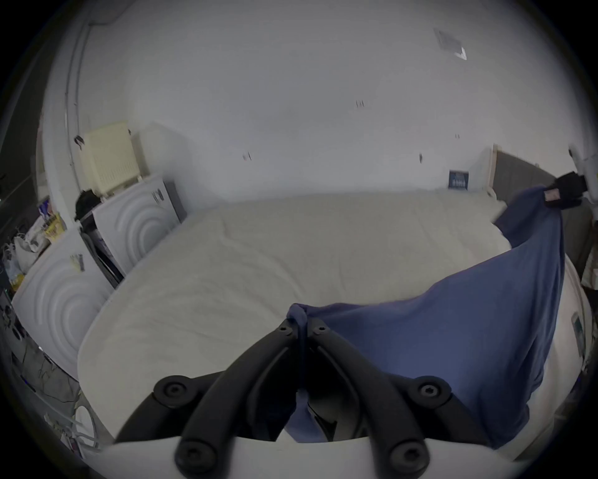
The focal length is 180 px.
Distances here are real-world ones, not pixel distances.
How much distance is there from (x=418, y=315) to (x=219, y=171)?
45.37 inches

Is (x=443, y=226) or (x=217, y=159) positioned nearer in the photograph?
(x=443, y=226)

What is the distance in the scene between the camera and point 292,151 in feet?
2.84

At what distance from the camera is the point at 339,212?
682mm

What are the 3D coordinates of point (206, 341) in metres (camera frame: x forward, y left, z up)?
(0.299, 0.194, -0.212)

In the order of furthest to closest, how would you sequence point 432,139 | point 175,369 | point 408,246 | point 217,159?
point 217,159 → point 432,139 → point 408,246 → point 175,369

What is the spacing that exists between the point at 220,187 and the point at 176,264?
25.71 inches

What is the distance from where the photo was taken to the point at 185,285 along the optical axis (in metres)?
0.44

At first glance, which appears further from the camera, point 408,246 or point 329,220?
point 329,220

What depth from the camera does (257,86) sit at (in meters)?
0.68

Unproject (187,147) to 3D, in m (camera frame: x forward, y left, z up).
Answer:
(0.894, 0.716, 0.590)

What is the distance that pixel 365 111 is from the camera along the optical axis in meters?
0.69

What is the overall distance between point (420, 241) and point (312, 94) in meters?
0.82

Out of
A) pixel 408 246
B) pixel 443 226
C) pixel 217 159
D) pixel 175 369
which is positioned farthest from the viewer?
pixel 217 159

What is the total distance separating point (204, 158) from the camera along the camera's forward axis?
929 mm

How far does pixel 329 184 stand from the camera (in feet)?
3.07

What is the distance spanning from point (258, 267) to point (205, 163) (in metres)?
0.87

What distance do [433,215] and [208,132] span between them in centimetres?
122.3

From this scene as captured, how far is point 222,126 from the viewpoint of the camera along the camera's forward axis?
0.81 meters

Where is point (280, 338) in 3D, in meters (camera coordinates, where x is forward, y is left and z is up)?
(0.081, 0.010, -0.050)

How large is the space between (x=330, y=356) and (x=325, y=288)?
326 millimetres

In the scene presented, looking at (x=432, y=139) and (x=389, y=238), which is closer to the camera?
(x=389, y=238)

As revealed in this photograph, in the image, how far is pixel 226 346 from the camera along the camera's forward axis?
0.950 ft
